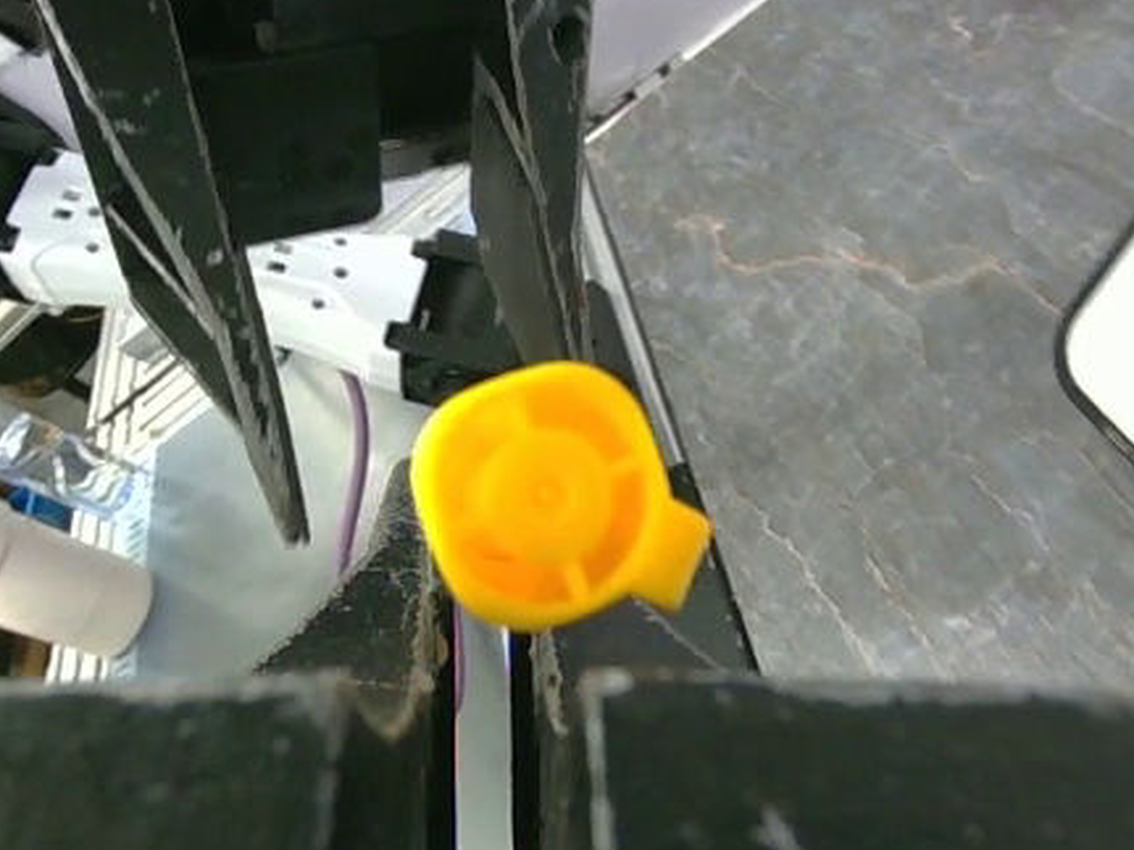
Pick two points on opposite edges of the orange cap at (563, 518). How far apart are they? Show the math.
Actual size ≈ 2.0 cm
Endpoints: (538, 367), (580, 618)
Size in the image = √((580 − 538)² + (618 − 367)²) = 254 px
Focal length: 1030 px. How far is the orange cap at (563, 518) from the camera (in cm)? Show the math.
Distance from the camera = focal length × actual size ÷ size in the image = 1030 × 2.0 ÷ 254 = 8.1 cm
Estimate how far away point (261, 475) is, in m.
0.19
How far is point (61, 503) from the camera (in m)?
0.89
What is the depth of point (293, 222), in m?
0.23
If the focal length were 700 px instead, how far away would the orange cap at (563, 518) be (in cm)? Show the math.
Distance from the camera = focal length × actual size ÷ size in the image = 700 × 2.0 ÷ 254 = 5.5 cm
